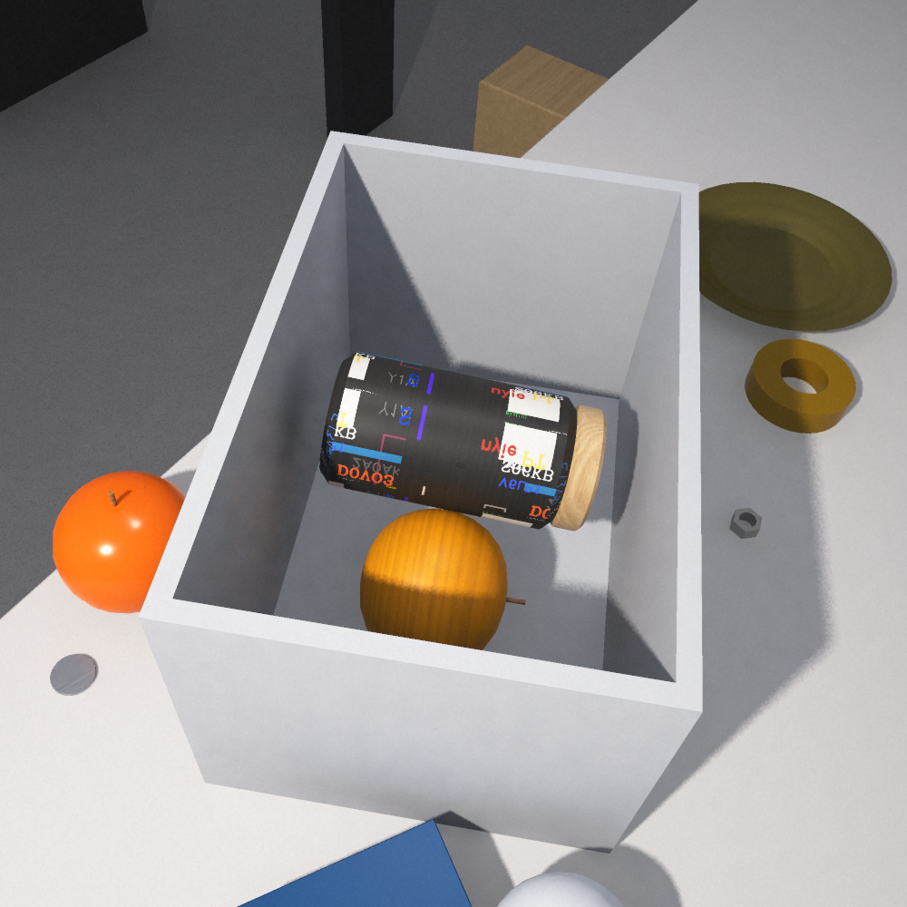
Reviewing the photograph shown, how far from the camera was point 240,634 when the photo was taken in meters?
0.343

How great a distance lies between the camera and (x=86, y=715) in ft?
1.627

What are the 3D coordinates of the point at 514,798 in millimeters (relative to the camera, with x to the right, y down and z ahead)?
(27, 152, 431)

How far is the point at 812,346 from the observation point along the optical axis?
2.182ft

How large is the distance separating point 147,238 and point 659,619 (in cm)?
176.5

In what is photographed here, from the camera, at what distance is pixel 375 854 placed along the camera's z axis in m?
0.427

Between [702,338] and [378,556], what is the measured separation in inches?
12.87

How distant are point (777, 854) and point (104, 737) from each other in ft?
1.107

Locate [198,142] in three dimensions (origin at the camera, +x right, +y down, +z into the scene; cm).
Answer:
(-56.0, -68.1, 213.8)

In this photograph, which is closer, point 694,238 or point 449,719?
point 449,719

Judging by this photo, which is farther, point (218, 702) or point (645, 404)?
point (645, 404)

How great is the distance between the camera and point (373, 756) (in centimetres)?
41.7

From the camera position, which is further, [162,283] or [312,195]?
[162,283]

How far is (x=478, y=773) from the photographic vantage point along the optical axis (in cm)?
41.3

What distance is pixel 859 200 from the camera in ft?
2.626

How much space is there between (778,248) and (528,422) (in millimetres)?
378

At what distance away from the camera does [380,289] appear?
23.68 inches
